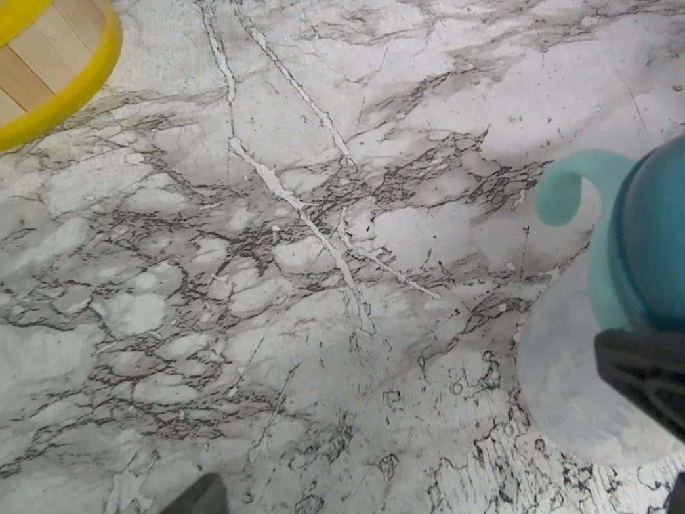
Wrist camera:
what's the gap in depth from the surface at <364, 402> to the surface at <440, 204>
Answer in a sentence.
Taking the surface at <364, 402> as the reference, the surface at <440, 204> is farther away by 1.3 in.

The surface at <121, 262> nearer to the lens than the surface at <203, 485>? (Y/N)
N

Could you tell me how far apart the surface at <510, 127> and the surface at <364, 402> really are? Answer in a sentence.
A string stretched from the surface at <510, 127> to the surface at <364, 402> would measure 6.9 in.

What's the distance from my viewpoint to the surface at <194, 304>? Answer in a sentence.
Seen from the camera, the surface at <194, 304> lies at a depth of 9.8 in.

